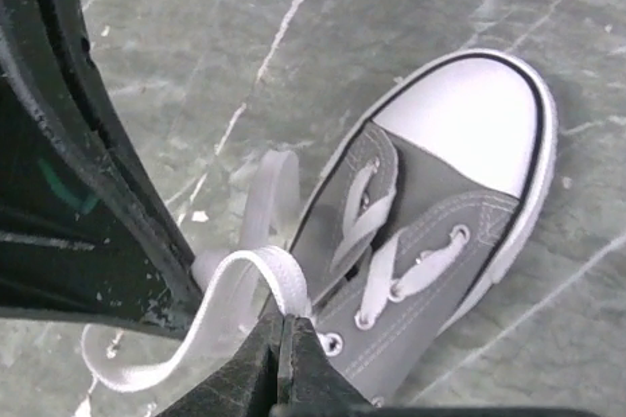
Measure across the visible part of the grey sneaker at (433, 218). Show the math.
True span: about 9.0 cm
Edges: (346, 137), (499, 279)
Span in pixels = sqrt((499 - 346)^2 + (279 - 137)^2) = 209 px
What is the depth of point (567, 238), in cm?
25.8
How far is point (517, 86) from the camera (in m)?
0.230
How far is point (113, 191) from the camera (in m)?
0.140
